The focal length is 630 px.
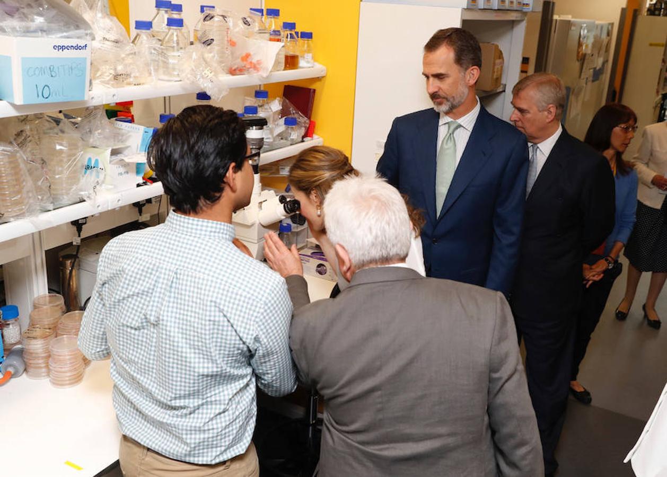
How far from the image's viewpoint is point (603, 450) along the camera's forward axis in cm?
312

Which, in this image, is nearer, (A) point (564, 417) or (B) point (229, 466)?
(B) point (229, 466)

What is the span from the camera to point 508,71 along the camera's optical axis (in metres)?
3.30

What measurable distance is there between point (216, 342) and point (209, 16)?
161cm

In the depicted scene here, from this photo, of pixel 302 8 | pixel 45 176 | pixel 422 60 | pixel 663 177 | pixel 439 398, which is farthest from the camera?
pixel 663 177

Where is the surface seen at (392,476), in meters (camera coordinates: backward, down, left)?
(-1.39, 0.53, -0.13)

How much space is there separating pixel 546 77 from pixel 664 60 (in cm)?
566

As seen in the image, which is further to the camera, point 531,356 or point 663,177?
point 663,177

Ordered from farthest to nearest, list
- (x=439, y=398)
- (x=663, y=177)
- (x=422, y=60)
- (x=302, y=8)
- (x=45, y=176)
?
(x=663, y=177)
(x=302, y=8)
(x=422, y=60)
(x=45, y=176)
(x=439, y=398)

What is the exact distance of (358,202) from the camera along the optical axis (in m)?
1.40

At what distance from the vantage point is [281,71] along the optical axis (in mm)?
2701

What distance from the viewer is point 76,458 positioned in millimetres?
1626

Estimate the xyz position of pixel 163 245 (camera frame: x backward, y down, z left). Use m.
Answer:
(-1.36, 0.02, 0.37)

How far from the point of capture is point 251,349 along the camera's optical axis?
1.38 m

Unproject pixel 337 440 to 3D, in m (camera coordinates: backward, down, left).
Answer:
(-1.43, 0.46, -0.01)

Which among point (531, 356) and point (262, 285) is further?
point (531, 356)

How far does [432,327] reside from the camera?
1.31 m

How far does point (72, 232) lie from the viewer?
2248 mm

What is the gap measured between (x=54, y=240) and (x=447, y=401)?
1.51 metres

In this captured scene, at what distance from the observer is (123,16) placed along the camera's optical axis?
7.63 feet

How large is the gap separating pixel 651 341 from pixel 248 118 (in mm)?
3359

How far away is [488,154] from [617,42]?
18.8 feet

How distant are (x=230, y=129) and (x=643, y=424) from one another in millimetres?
2991
